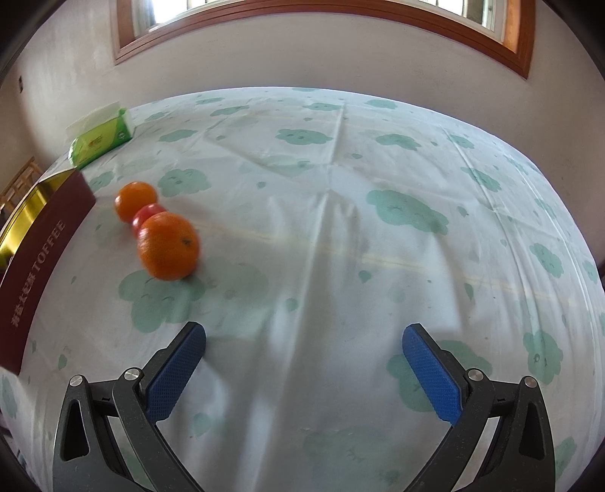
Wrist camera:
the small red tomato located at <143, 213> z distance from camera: 5.2 in
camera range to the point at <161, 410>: 2.3 in
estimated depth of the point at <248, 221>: 6.3 in
